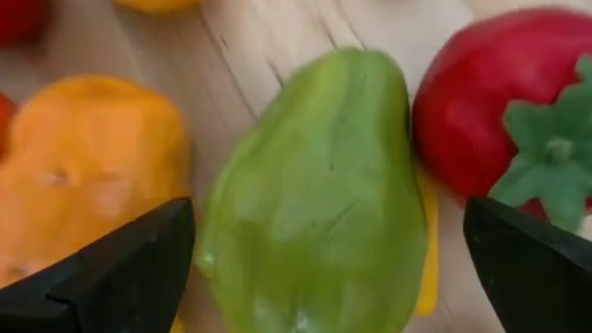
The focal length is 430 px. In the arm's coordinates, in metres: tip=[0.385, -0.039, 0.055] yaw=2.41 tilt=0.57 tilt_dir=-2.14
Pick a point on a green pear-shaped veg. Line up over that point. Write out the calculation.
Green pear-shaped veg: pixel (313, 243)
Where the gripper would land: (331, 217)
Gap right in the image ≈ -0.005 m
Gap up in the image ≈ -0.006 m
Image right, in the arm's axes = (cos(yaw), sin(yaw)) = (cos(2.41), sin(2.41)) = (-0.744, 0.668)
Image up, in the arm's axes = (-sin(yaw), cos(yaw)) = (-0.668, -0.744)
Move = gap right × image right + gap up × image up = -0.005 × (-0.744, 0.668) + (-0.006) × (-0.668, -0.744) = (0.008, 0.001) m
Target = tip + move = (0.385, -0.039) + (0.008, 0.001) = (0.393, -0.038) m
Length of the move = √(0.008² + 0.001²) = 0.008 m
Already lined up (within 0.02 m)? 0.008 < 0.02, so yes
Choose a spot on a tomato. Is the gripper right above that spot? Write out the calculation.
Tomato: pixel (543, 112)
Where the gripper would land: (331, 217)
Gap right in the image ≈ 0.052 m
Gap up in the image ≈ 0.026 m
Image right, in the arm's axes = (cos(yaw), sin(yaw)) = (cos(2.41), sin(2.41)) = (-0.744, 0.668)
Image up, in the arm's axes = (-sin(yaw), cos(yaw)) = (-0.668, -0.744)
Move = gap right × image right + gap up × image up = 0.052 × (-0.744, 0.668) + 0.026 × (-0.668, -0.744) = (-0.056, 0.015) m
Target = tip + move = (0.385, -0.039) + (-0.056, 0.015) = (0.329, -0.024) m
Length of the move = √((-0.056)² + 0.015²) = 0.058 m
Lined up (within 0.02 m)? 0.058 ≥ 0.02, so no
